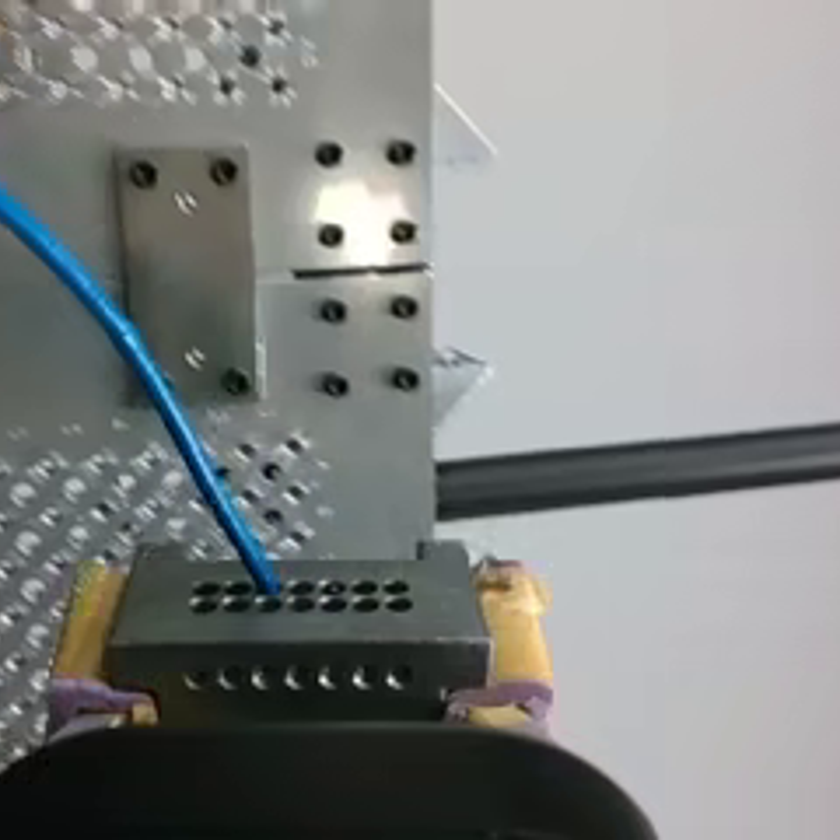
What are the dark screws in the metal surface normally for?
Fastening parts together.

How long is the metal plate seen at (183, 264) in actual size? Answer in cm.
9.7 cm end to end.

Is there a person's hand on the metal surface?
No, no hand there.

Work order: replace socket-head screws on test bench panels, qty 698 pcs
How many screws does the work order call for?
The work order calls for 698 pcs.

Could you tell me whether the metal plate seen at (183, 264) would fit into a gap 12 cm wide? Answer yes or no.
yes

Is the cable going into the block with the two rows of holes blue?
Yes, a blue cable runs into one of the holes on the block.

